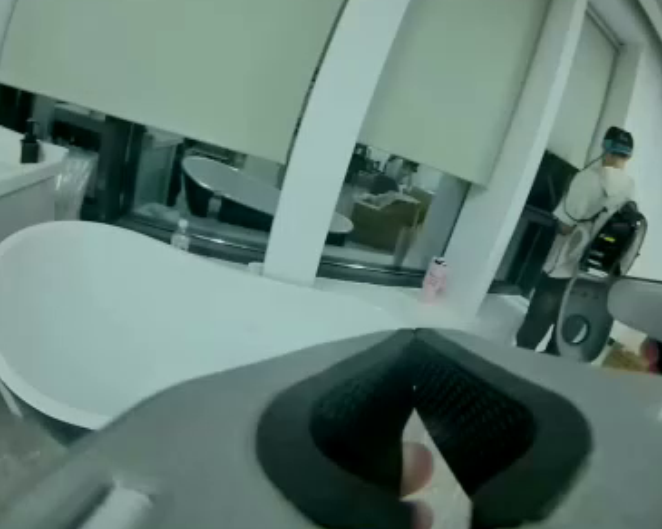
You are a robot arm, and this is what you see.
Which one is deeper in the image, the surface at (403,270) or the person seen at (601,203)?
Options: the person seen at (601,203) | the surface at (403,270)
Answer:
the surface at (403,270)
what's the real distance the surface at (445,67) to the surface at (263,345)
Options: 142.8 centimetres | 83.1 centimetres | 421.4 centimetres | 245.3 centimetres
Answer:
142.8 centimetres
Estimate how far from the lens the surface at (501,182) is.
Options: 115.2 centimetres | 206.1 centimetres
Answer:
115.2 centimetres
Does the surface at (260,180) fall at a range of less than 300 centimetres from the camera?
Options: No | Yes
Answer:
Yes
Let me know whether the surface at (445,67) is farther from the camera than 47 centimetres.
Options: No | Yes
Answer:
Yes
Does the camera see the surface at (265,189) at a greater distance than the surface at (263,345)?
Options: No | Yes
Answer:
Yes
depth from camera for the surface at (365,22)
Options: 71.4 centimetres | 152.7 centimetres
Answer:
71.4 centimetres
